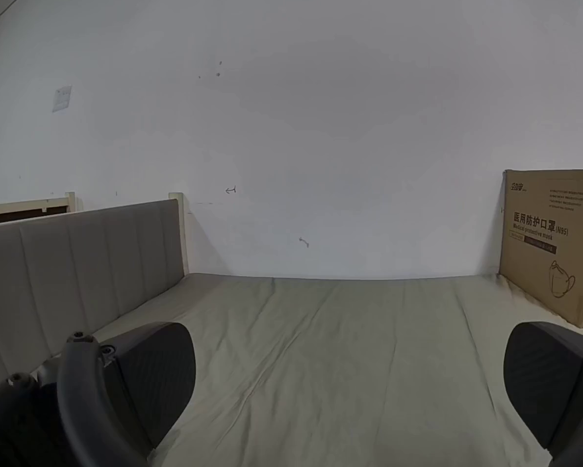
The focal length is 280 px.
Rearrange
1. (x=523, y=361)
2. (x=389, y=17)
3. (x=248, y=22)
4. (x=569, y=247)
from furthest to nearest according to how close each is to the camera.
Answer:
(x=248, y=22) > (x=389, y=17) > (x=569, y=247) > (x=523, y=361)

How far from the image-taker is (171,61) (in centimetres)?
119.1

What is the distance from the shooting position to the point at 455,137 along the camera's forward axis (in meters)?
1.017

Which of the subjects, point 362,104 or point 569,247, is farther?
point 362,104

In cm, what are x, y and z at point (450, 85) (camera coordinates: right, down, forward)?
(68.9, -65.3, 97.2)

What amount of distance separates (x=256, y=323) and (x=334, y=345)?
267 millimetres

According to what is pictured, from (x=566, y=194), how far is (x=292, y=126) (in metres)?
1.105

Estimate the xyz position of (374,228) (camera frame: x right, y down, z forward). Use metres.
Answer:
(0.356, -0.016, 1.162)

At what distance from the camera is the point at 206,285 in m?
1.177

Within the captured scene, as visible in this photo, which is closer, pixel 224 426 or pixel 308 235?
pixel 224 426

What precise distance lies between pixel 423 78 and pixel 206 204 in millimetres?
1151

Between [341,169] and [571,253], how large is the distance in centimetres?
95.1

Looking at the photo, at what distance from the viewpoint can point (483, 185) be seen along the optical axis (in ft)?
3.386

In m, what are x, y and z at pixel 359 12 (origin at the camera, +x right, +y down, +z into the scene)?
(0.270, -1.011, 0.982)

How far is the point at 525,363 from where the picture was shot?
59 millimetres

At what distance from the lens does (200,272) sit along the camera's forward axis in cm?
135.2

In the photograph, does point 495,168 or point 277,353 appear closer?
point 277,353

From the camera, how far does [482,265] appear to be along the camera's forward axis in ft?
3.604

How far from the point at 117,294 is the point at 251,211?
661 millimetres

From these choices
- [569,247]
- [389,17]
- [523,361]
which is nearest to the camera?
[523,361]

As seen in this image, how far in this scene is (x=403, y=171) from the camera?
1094 millimetres

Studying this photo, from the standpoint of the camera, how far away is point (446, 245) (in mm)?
1116

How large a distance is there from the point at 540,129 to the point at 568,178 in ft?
1.870
